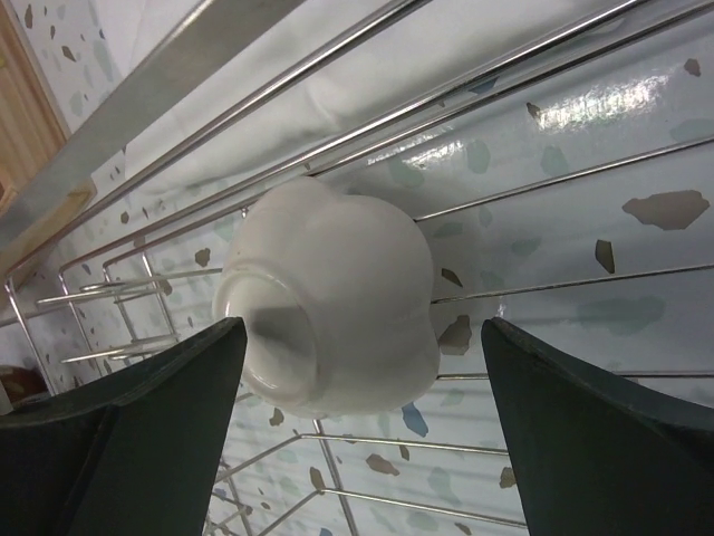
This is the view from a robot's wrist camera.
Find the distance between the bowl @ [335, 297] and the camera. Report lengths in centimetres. 13.4
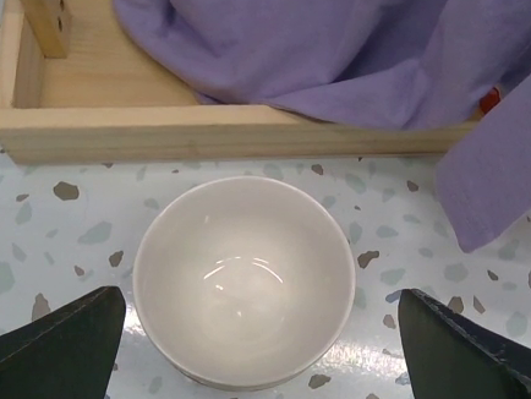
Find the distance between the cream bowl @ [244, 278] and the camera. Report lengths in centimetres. 30.3
